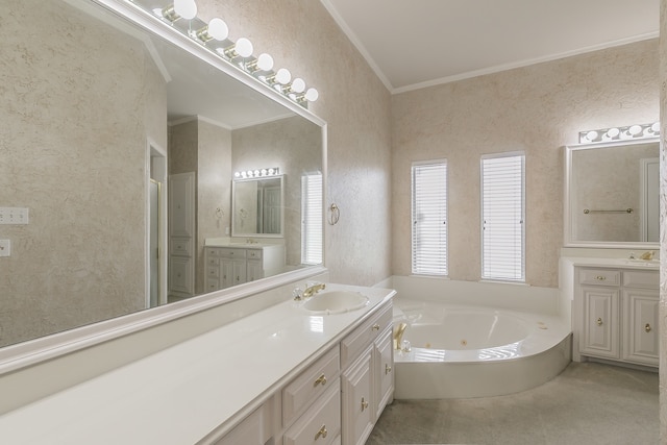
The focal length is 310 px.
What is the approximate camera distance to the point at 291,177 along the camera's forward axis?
201 centimetres

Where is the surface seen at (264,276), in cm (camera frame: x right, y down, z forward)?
(-38, 29, 169)

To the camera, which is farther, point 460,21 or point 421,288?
point 421,288

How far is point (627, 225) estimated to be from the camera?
2885 millimetres

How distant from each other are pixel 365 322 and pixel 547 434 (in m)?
1.39

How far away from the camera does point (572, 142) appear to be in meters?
3.11

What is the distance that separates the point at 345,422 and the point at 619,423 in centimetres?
187

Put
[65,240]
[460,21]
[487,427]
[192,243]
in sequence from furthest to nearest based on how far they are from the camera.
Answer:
[460,21] > [487,427] > [192,243] > [65,240]

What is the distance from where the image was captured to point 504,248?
3416 mm

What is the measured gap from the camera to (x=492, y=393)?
7.39ft

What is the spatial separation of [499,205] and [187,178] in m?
3.24

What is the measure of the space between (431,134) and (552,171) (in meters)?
1.30

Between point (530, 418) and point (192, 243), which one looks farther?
point (530, 418)

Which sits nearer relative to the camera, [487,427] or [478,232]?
[487,427]

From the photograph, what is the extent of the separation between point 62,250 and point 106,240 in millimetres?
117

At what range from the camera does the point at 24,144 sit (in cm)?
79

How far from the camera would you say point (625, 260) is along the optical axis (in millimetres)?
2807

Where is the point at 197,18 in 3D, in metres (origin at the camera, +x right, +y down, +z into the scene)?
(-0.56, -0.85, 1.29)

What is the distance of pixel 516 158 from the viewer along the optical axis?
3.36 m

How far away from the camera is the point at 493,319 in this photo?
311 cm

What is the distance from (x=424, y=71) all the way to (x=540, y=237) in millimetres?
2165

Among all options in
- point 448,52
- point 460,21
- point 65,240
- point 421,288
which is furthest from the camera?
point 421,288

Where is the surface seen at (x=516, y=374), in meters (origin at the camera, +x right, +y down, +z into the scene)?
(1.34, 1.12, 2.29)
